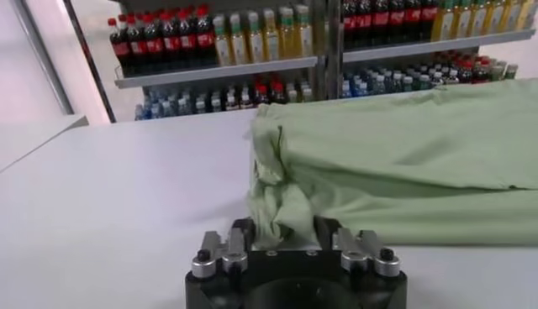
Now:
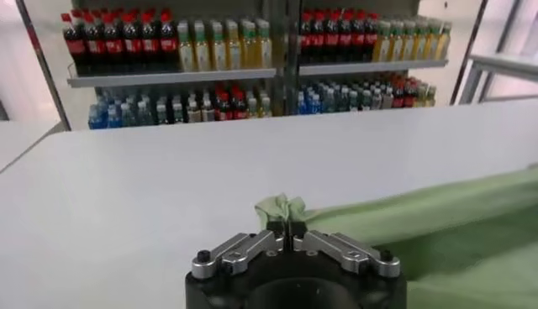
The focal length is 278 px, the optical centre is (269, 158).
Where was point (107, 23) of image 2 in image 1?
[147, 24]
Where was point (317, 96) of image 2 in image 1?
[364, 85]
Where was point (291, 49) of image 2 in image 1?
[333, 33]
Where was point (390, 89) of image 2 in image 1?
[454, 71]
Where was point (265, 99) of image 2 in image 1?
[306, 91]
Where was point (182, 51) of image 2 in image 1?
[219, 45]
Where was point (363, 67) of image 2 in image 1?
[420, 48]
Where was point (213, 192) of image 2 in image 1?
[202, 192]
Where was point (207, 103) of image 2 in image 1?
[245, 98]
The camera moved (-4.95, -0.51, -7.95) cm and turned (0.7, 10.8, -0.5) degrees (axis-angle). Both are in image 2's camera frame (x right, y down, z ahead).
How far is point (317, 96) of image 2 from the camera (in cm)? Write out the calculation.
In image 1: (364, 85)
Lens distortion: small
Corrected for the turn = (364, 85) rotated by (-0.7, -10.8, 0.5) degrees = (309, 92)
Shift in x = 309 − 317 = -8 px, too small to triangulate
Estimated depth ≈ 144.0 cm
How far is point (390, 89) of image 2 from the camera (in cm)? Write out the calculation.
In image 1: (454, 71)
Lens distortion: small
Corrected for the turn = (454, 71) rotated by (-0.7, -10.8, 0.5) degrees = (386, 84)
Shift in y = 84 − 89 = -5 px, too small to triangulate
Estimated depth ≈ 151.5 cm
